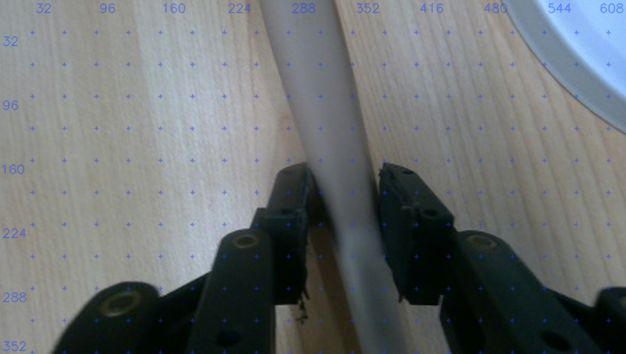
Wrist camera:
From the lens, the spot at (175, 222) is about 11.3 centimetres away.
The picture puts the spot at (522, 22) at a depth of 11.4 centimetres.
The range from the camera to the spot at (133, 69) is 11.7 centimetres.
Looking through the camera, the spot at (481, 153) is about 11.4 centimetres away.
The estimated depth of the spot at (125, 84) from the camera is 11.7 centimetres.
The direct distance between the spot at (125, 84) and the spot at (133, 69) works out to 0.6 centimetres.
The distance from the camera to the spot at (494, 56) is 11.6 centimetres.
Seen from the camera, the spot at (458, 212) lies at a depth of 11.2 centimetres.
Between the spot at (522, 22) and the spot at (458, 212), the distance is 7.2 centimetres.
